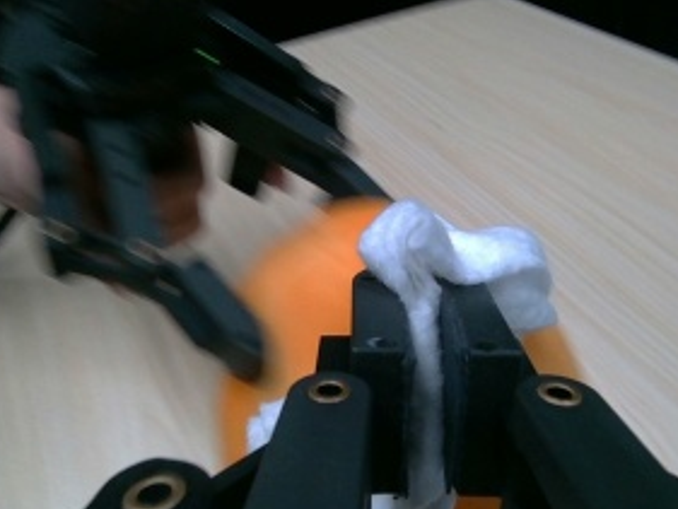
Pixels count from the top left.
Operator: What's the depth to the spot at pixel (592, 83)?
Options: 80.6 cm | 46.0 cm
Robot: 46.0 cm
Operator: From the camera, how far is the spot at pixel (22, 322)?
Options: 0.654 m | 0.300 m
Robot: 0.300 m
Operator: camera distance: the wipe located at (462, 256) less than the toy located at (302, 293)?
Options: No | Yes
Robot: Yes
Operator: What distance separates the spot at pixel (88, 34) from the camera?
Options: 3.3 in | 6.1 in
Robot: 6.1 in
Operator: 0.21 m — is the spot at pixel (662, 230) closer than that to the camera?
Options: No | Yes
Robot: No
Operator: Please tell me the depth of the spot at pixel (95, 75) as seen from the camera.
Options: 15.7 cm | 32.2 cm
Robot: 15.7 cm
